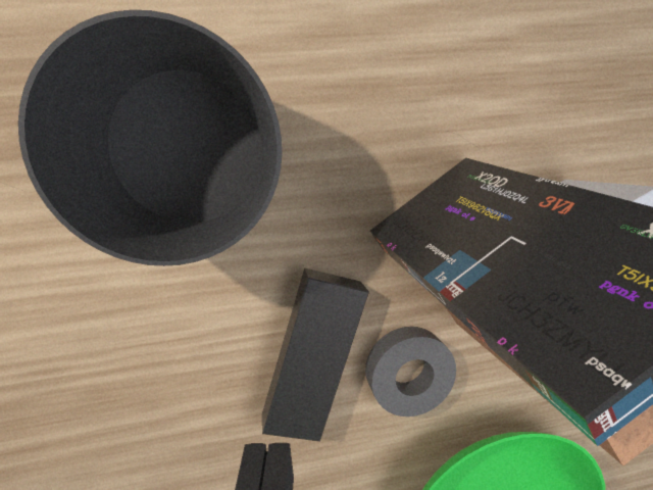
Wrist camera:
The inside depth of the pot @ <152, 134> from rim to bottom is 7.6 centimetres.
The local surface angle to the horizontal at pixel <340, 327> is 0 deg.
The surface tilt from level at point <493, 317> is 80 deg.
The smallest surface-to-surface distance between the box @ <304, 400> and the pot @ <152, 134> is 6.1 centimetres.
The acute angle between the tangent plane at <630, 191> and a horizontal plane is 90 deg.
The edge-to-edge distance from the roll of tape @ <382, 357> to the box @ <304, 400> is 2.6 centimetres.
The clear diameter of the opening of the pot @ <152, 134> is 10.6 centimetres.
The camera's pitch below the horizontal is 73 deg.
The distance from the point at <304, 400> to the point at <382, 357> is 6.6 centimetres.
